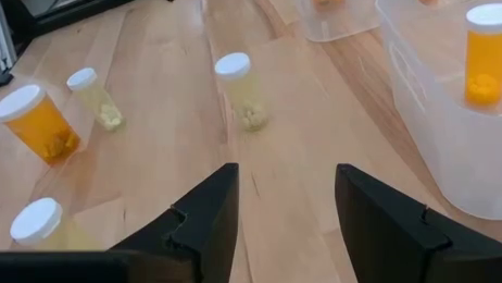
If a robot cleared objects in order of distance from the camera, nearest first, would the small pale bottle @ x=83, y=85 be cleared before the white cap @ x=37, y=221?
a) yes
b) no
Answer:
b
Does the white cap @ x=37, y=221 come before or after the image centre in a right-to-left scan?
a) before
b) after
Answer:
b
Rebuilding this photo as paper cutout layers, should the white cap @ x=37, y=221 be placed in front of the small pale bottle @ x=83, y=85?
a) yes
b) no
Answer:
a
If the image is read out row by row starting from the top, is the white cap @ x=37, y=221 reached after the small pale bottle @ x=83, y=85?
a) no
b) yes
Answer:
b
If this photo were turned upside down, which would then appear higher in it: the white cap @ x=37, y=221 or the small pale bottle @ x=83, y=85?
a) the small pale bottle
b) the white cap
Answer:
b
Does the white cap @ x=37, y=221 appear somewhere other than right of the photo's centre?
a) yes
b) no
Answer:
a
